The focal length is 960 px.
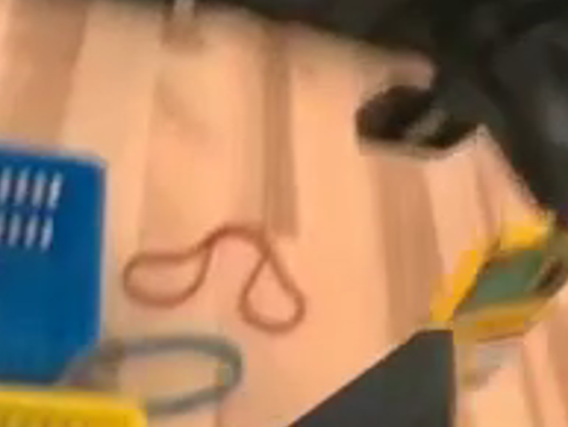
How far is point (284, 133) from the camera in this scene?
631 millimetres

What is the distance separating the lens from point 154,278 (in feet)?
1.709

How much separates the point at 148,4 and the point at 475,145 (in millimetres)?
243

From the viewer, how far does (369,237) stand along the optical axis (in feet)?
1.915

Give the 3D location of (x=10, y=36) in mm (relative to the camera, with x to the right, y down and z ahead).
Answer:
(-157, -106, 627)

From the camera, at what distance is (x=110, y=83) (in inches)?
24.40

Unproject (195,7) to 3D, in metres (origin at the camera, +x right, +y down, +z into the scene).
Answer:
(-0.057, -0.145, 0.703)

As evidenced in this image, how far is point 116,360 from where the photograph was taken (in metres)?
0.478

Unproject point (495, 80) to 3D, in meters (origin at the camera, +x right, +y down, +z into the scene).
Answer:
(0.087, -0.055, 0.388)

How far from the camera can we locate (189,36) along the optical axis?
67.5cm

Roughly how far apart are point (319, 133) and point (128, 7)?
156 millimetres

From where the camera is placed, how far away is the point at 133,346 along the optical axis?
487 millimetres

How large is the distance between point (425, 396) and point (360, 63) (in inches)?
25.18

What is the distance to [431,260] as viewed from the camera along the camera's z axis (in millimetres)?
583

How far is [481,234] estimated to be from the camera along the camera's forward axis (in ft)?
2.011

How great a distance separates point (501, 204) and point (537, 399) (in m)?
0.160
